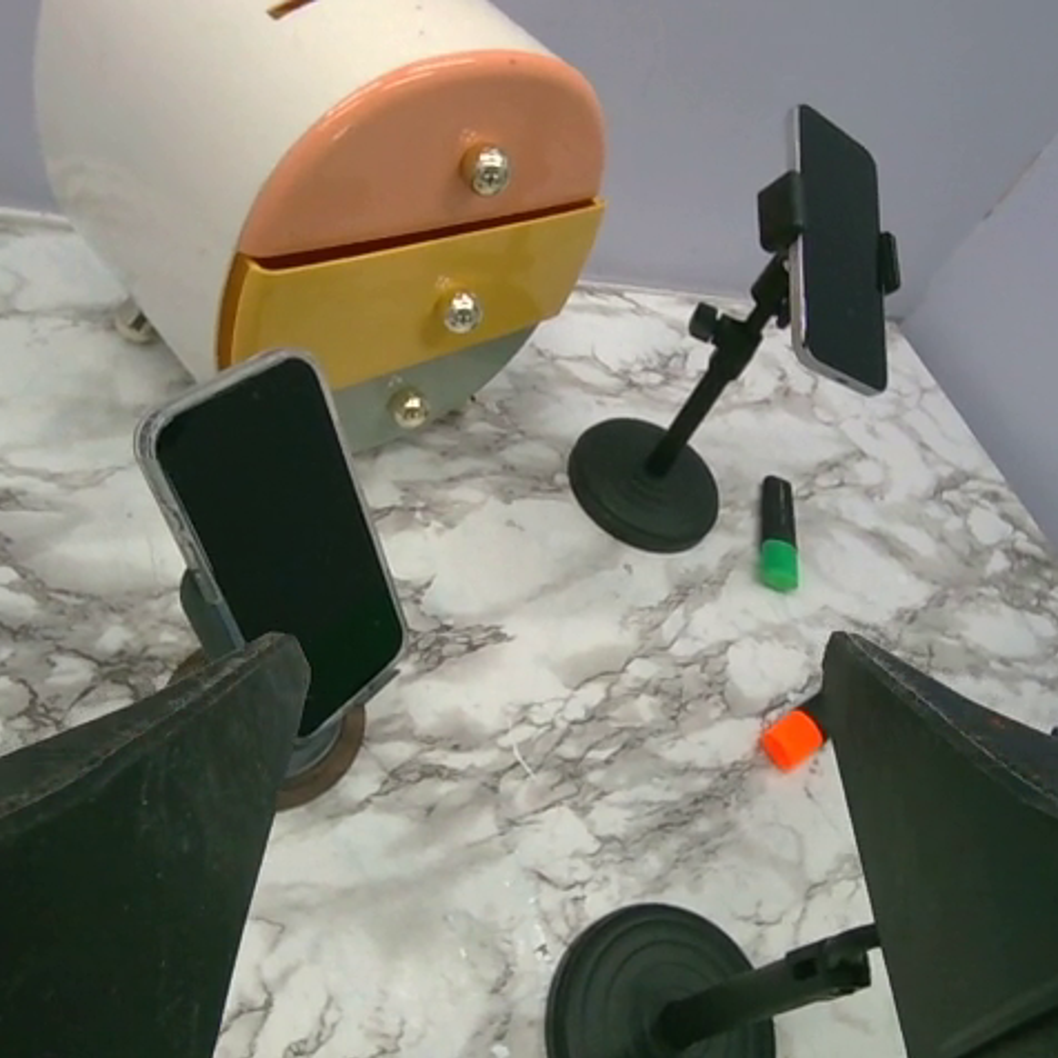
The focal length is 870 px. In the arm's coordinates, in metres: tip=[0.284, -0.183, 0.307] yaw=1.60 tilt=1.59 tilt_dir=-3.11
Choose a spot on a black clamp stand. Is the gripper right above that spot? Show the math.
Black clamp stand: pixel (332, 761)
Where the gripper would land: (303, 1028)
Error right in the picture ≈ -0.012 m (as if seen from straight overhead; perspective puts the point's pixel right of the landing spot)
Error up in the picture ≈ 0.112 m
Picture right, in the arm's axes = (cos(yaw), sin(yaw)) = (cos(1.60), sin(1.60)) = (-0.029, 1.000)
Picture up, in the arm's axes = (-sin(yaw), cos(yaw)) = (-1.000, -0.029)
Move = error right × picture right + error up × picture up = -0.012 × (-0.029, 1.000) + 0.112 × (-1.000, -0.029) = (-0.112, -0.015) m
Target = tip + move = (0.284, -0.183) + (-0.112, -0.015) = (0.172, -0.198) m
Distance to move = √((-0.112)² + (-0.015)²) = 0.113 m
Lined up (within 0.02 m)? 0.113 ≥ 0.02, so no
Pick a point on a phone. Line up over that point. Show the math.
Phone: pixel (243, 456)
Where the gripper would land: (303, 1028)
Error right in the picture ≈ -0.077 m
Error up in the picture ≈ 0.142 m
Picture right, in the arm's axes = (cos(yaw), sin(yaw)) = (cos(1.60), sin(1.60)) = (-0.029, 1.000)
Picture up, in the arm's axes = (-sin(yaw), cos(yaw)) = (-1.000, -0.029)
Move = error right × picture right + error up × picture up = -0.077 × (-0.029, 1.000) + 0.142 × (-1.000, -0.029) = (-0.140, -0.081) m
Target = tip + move = (0.284, -0.183) + (-0.140, -0.081) = (0.144, -0.264) m
Distance to move = √((-0.140)² + (-0.081)²) = 0.162 m
Lined up already (within 0.02 m)? 0.162 ≥ 0.02, so no
